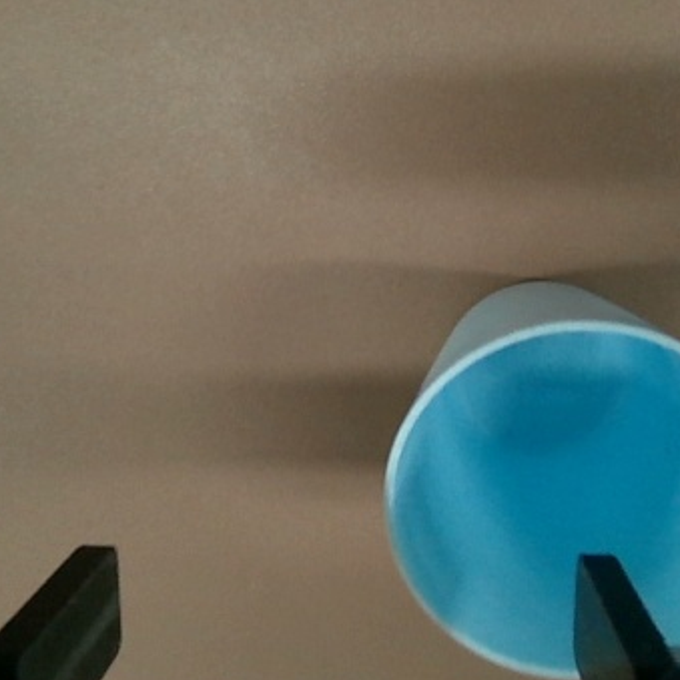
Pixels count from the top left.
Is the cup at pixel (582, 498) still farther away than 7.4 cm along the line the tool tip is pointing? Yes or no?

no

Tell me whether the cup at pixel (582, 498) sits left of the fingers. Yes or no?

no

Seen from my wrist camera, is the cup at pixel (582, 498) above or below my line, and how far (cm)?

up: 0.3 cm

